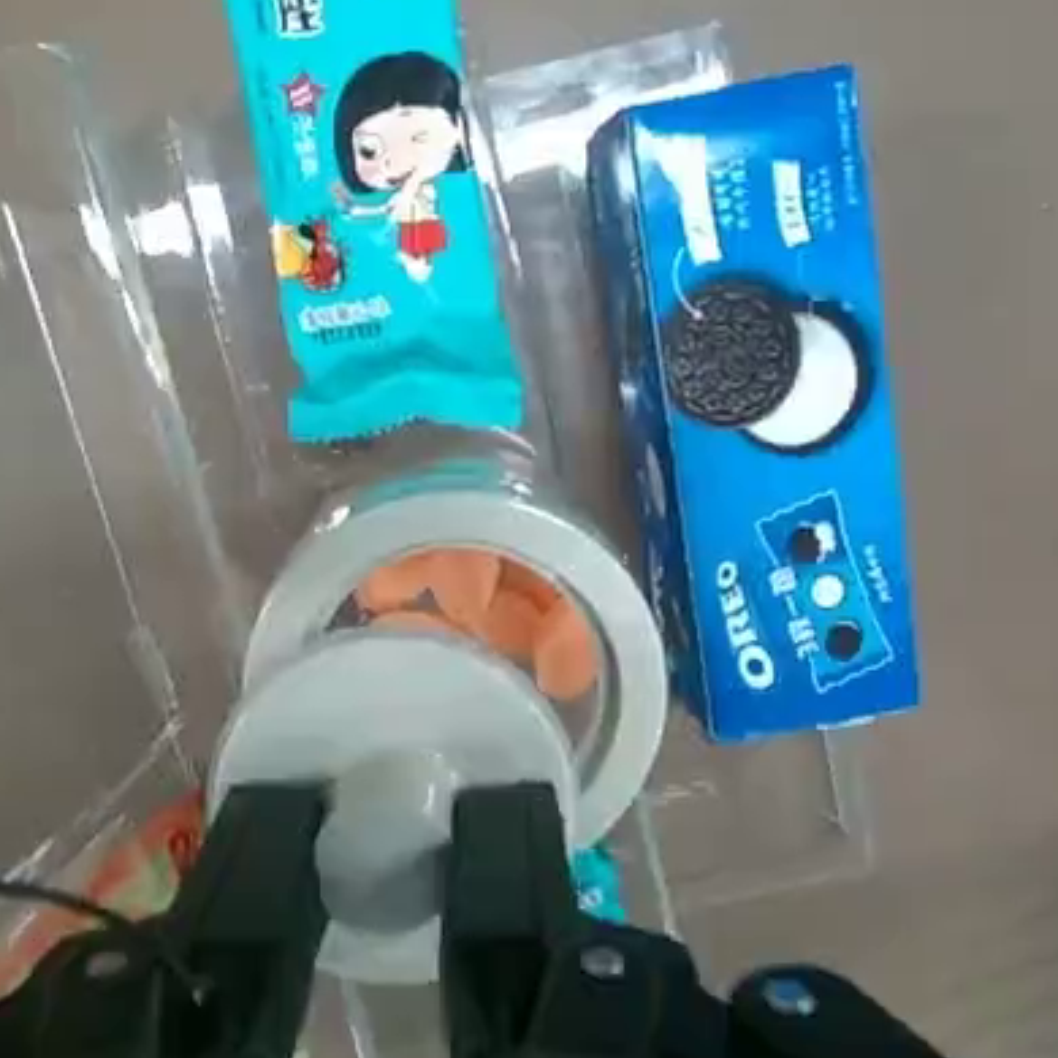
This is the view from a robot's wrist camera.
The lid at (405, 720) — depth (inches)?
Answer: 5.8 in
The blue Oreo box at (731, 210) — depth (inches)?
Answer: 10.6 in
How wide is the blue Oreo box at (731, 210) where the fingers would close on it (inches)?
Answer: 2.9 in
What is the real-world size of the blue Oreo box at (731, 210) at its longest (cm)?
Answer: 17.4 cm
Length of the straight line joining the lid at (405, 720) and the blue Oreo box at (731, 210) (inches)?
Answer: 7.1 in
